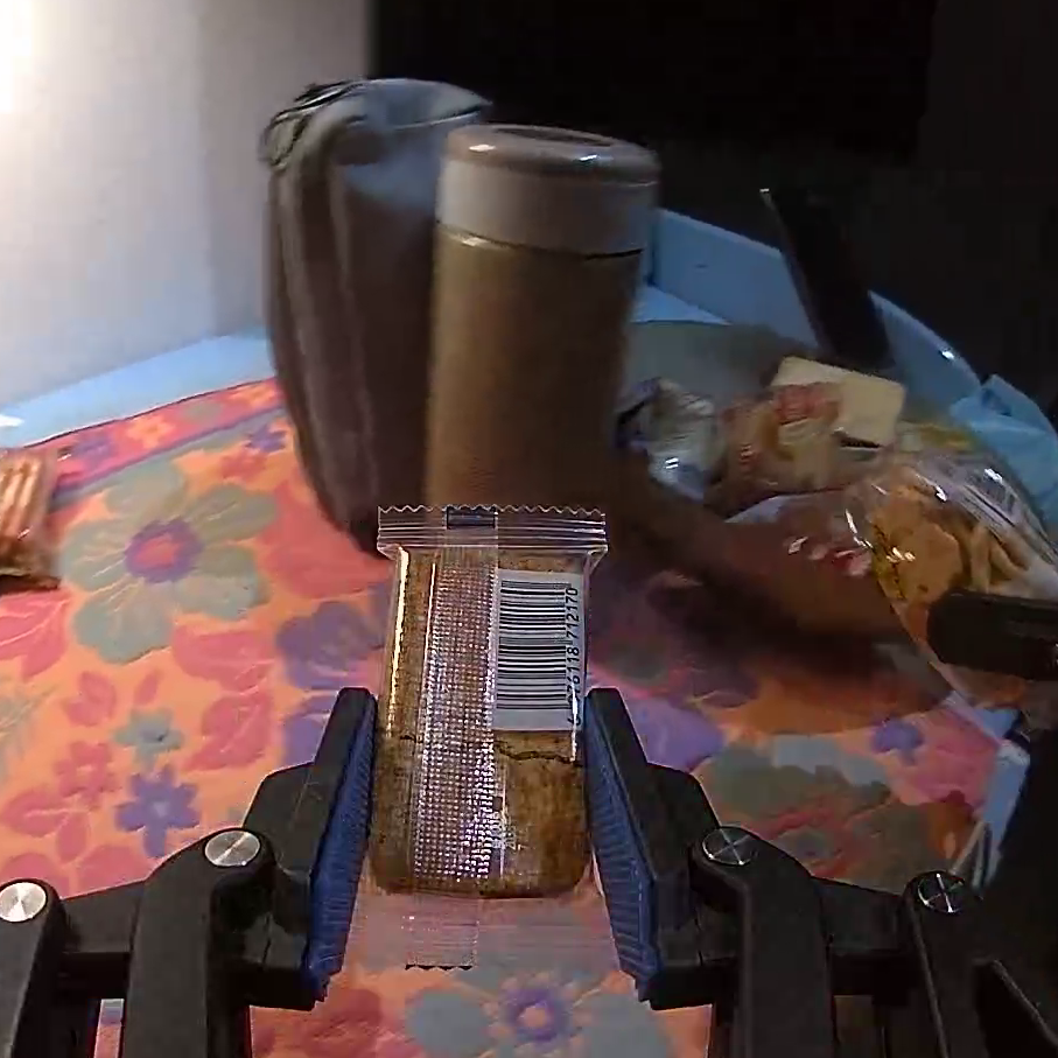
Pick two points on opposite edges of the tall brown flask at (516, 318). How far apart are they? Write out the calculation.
Actual span: about 6.5 cm
Edge pixels: (432, 312), (627, 327)
Span in pixels = sqrt((627 - 432)^2 + (327 - 312)^2) = 196 px
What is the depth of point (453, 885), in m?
0.103
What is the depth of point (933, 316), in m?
1.543
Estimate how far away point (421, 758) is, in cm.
11.3
